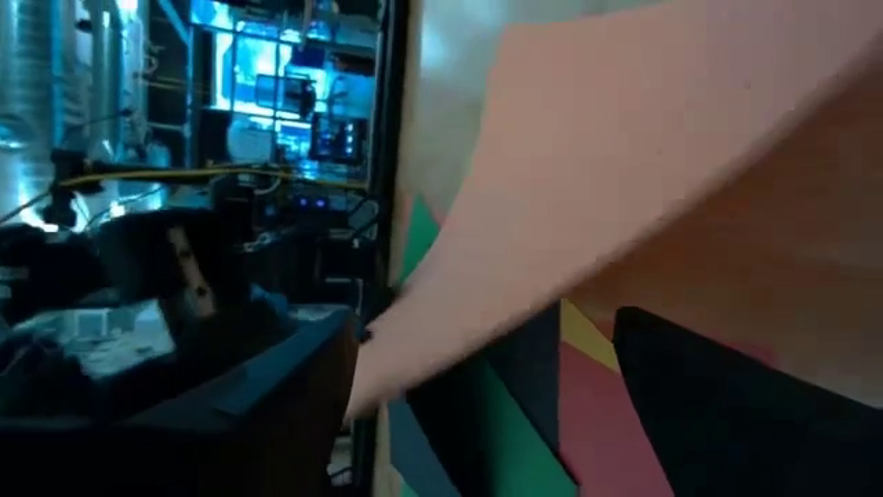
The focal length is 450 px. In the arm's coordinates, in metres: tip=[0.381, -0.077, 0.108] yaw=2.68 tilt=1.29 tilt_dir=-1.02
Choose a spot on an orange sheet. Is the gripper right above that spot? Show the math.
Orange sheet: pixel (672, 187)
Spot straight below the gripper: (781, 328)
Offset right in the picture ≈ -0.037 m
Offset up in the picture ≈ 0.059 m
Picture right, in the arm's axes = (cos(yaw), sin(yaw)) = (cos(2.68), sin(2.68)) = (-0.895, 0.445)
Picture up, in the arm's axes = (-sin(yaw), cos(yaw)) = (-0.445, -0.895)
Move = offset right × picture right + offset up × picture up = -0.037 × (-0.895, 0.445) + 0.059 × (-0.445, -0.895) = (0.007, -0.069) m
New position = tip + move = (0.381, -0.077) + (0.007, -0.069) = (0.388, -0.146) m
Distance to move = √(0.007² + (-0.069)²) = 0.069 m
Lined up (within 0.02 m)? 0.069 ≥ 0.02, so no
